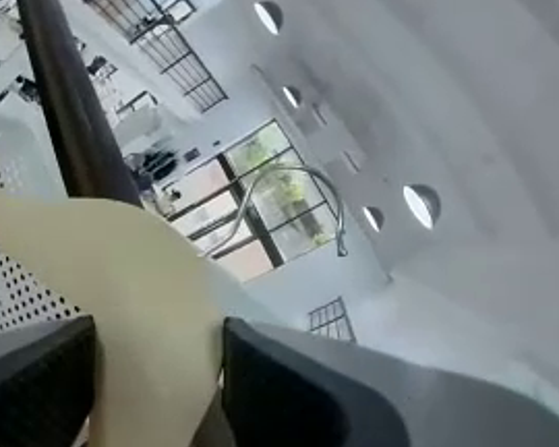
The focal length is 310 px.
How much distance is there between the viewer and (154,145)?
781.3 cm

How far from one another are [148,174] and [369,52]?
5.99 m

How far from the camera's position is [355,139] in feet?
20.69

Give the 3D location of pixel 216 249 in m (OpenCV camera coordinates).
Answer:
(-1.556, 0.680, 7.903)

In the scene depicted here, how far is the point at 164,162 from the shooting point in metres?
7.85

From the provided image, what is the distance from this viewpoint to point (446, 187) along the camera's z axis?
5088 millimetres

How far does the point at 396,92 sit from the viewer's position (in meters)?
4.79

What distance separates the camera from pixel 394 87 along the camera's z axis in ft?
15.63

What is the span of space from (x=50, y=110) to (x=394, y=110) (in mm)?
5598

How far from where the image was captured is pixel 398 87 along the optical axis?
15.344ft

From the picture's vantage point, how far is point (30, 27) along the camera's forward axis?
1.091 ft

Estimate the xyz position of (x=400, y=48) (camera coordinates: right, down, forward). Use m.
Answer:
(1.811, -2.288, 4.055)

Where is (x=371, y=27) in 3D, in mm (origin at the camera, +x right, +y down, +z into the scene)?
(1526, -2747, 4221)

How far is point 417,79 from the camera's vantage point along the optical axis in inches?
165.05
